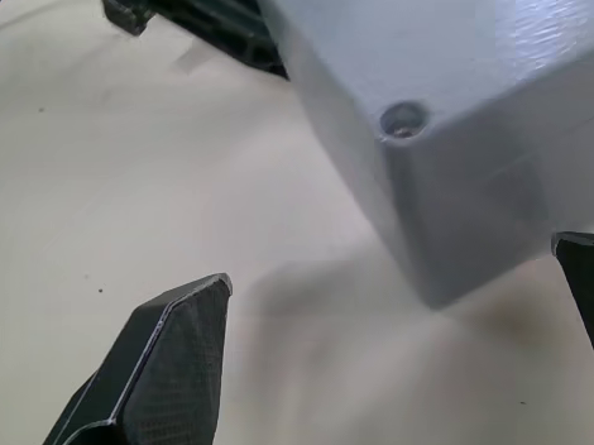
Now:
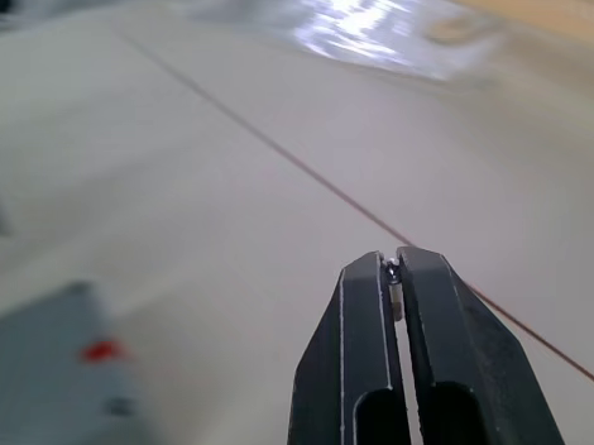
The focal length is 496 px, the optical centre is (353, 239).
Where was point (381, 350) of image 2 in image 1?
on the gripper
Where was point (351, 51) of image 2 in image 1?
out of view
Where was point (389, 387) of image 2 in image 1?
on the gripper
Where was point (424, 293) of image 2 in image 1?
on the gripper
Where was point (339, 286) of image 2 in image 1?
on the gripper
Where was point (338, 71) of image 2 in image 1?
out of view
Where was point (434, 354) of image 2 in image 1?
on the gripper
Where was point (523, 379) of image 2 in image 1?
on the gripper
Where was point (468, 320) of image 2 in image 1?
on the gripper
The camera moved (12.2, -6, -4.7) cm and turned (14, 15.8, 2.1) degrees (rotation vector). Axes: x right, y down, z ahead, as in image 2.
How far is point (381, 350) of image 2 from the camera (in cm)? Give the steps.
Match in image 1: it moves with the camera, so can't triangulate
Depth by eye ≈ 6.8 cm
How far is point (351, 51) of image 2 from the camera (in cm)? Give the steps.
Match in image 1: out of view, so can't triangulate
Depth by eye ≈ 48.6 cm
